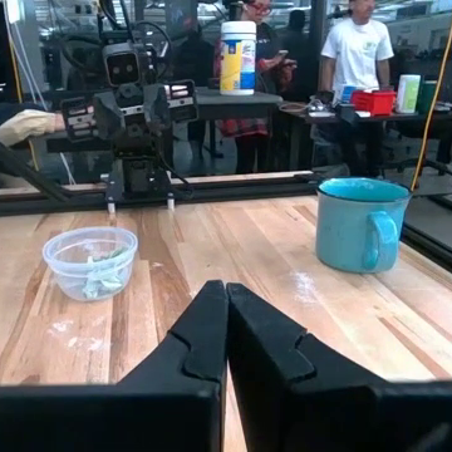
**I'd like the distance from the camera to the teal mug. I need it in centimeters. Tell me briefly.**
45.9 centimeters, roughly.

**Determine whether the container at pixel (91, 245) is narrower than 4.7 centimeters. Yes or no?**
No.

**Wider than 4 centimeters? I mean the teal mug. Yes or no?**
Yes.

